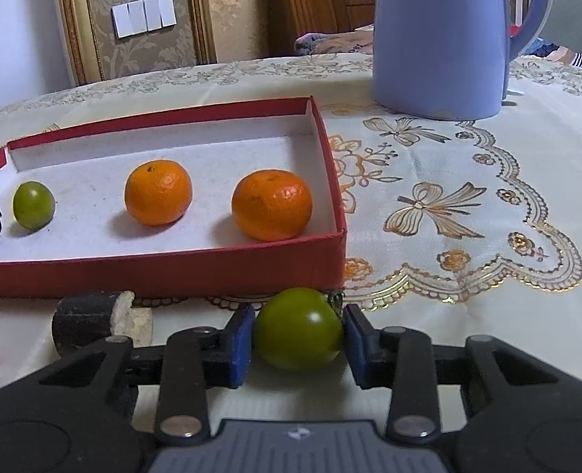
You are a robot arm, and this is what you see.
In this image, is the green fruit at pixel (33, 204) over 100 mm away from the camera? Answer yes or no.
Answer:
Yes
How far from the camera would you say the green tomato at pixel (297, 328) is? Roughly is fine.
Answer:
123 mm
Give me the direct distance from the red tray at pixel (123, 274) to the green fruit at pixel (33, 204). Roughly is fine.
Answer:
130 mm
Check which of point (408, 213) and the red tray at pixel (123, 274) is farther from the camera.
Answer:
Point (408, 213)
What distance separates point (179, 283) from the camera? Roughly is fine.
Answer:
180 mm
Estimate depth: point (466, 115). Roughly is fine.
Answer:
353 mm
